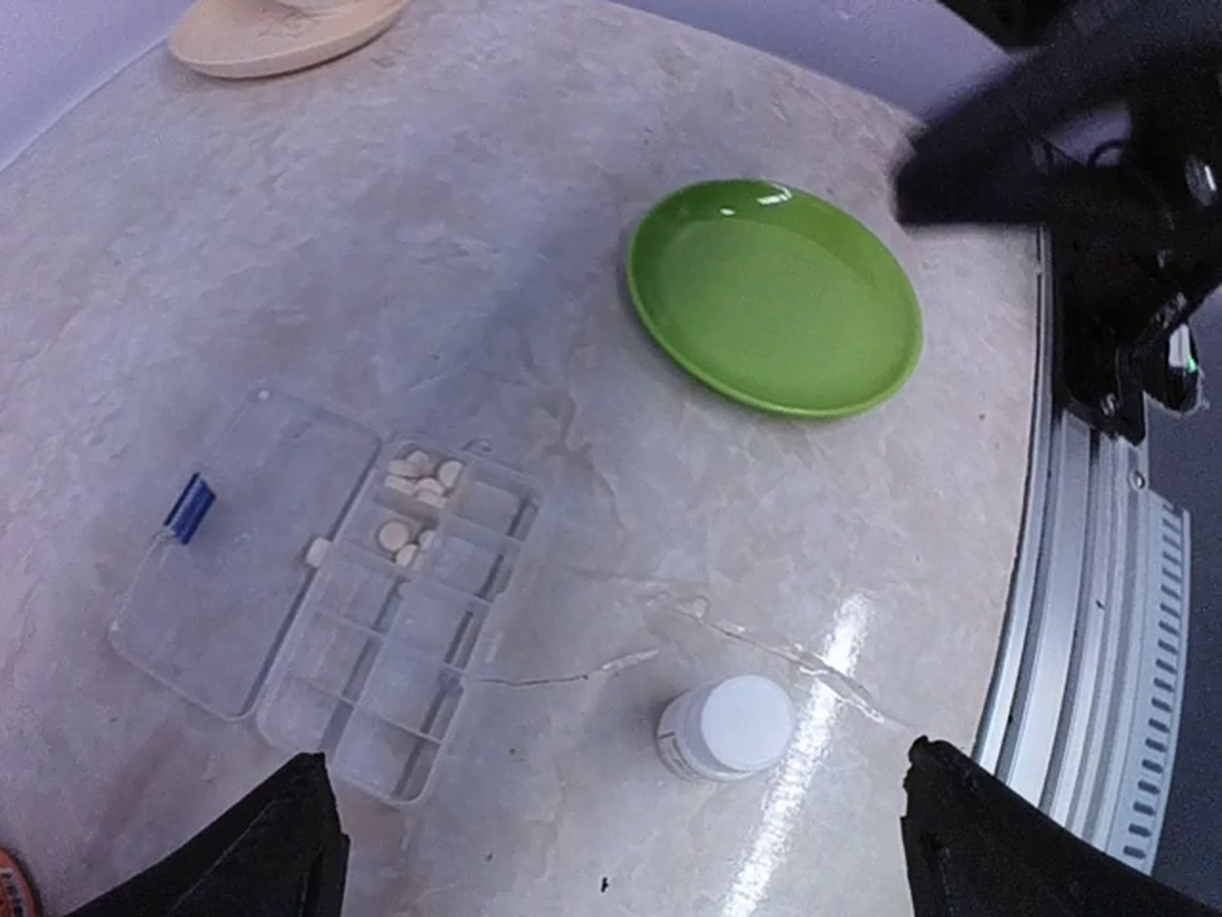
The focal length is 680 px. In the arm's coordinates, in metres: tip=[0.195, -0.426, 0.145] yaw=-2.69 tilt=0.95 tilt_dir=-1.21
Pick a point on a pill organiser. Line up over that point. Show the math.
Pill organiser: pixel (287, 621)
Where the gripper would land: (574, 794)
Gap right in the picture ~ -0.109 m
Gap up in the picture ~ 0.057 m
Picture right, in the arm's axes = (cos(yaw), sin(yaw)) = (cos(-2.69), sin(-2.69)) = (-0.900, -0.436)
Picture up, in the arm's axes = (-sin(yaw), cos(yaw)) = (0.436, -0.900)
Move = gap right * picture right + gap up * picture up = -0.109 * (-0.900, -0.436) + 0.057 * (0.436, -0.900) = (0.123, -0.004) m
Target = tip + move = (0.195, -0.426) + (0.123, -0.004) = (0.318, -0.430) m
Length of the move = sqrt(0.123**2 + (-0.004)**2) = 0.123 m
Lined up to begin with (within 0.02 m)? 0.123 >= 0.02, so no
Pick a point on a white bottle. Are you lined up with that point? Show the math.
White bottle: pixel (728, 730)
Where the gripper would land: (574, 794)
Gap right in the picture ~ 0.040 m
Gap up in the picture ~ 0.016 m
Picture right, in the arm's axes = (cos(yaw), sin(yaw)) = (cos(-2.69), sin(-2.69)) = (-0.900, -0.436)
Picture up, in the arm's axes = (-sin(yaw), cos(yaw)) = (0.436, -0.900)
Move = gap right * picture right + gap up * picture up = 0.040 * (-0.900, -0.436) + 0.016 * (0.436, -0.900) = (-0.029, -0.032) m
Target = tip + move = (0.195, -0.426) + (-0.029, -0.032) = (0.166, -0.458) m
Length of the move = sqrt((-0.029)**2 + (-0.032)**2) = 0.043 m
Lined up (within 0.02 m)? 0.043 >= 0.02, so no
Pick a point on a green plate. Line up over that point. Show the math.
Green plate: pixel (774, 297)
Where the gripper would land: (574, 794)
Gap right in the picture ~ 0.097 m
Gap up in the picture ~ 0.220 m
Picture right, in the arm's axes = (cos(yaw), sin(yaw)) = (cos(-2.69), sin(-2.69)) = (-0.900, -0.436)
Picture up, in the arm's axes = (-sin(yaw), cos(yaw)) = (0.436, -0.900)
Move = gap right * picture right + gap up * picture up = 0.097 * (-0.900, -0.436) + 0.220 * (0.436, -0.900) = (0.009, -0.240) m
Target = tip + move = (0.195, -0.426) + (0.009, -0.240) = (0.204, -0.666) m
Length of the move = sqrt(0.009**2 + (-0.240)**2) = 0.240 m
Lined up to begin with (within 0.02 m)? 0.240 >= 0.02, so no
